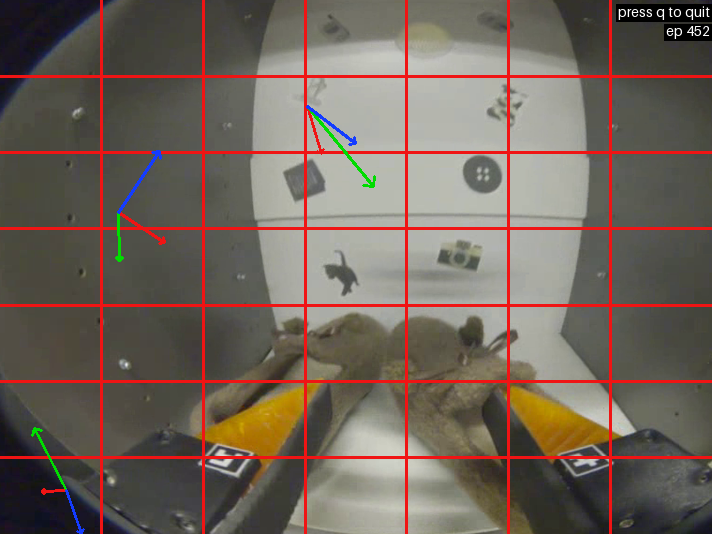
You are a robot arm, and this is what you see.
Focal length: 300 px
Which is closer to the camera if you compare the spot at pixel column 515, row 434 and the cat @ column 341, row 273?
the spot at pixel column 515, row 434
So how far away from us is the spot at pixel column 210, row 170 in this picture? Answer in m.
0.214 m
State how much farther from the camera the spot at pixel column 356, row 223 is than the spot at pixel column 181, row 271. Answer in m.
0.087 m
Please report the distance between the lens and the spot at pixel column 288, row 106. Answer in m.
0.251 m
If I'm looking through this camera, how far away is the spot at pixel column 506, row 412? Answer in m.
0.101 m
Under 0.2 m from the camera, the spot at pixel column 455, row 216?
no
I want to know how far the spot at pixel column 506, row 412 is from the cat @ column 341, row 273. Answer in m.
0.218 m
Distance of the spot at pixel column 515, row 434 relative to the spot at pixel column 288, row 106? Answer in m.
0.330 m
